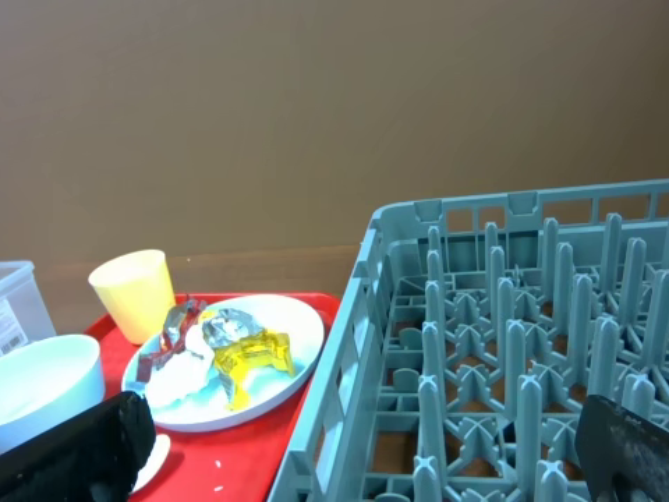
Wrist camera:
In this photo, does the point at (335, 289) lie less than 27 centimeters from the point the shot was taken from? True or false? False
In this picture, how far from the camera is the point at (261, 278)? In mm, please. 611 millimeters
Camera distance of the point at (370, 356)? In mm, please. 332 millimeters
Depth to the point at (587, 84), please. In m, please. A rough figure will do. 0.51 meters
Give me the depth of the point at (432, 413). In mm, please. 258 millimeters
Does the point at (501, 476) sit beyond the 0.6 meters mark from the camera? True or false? False
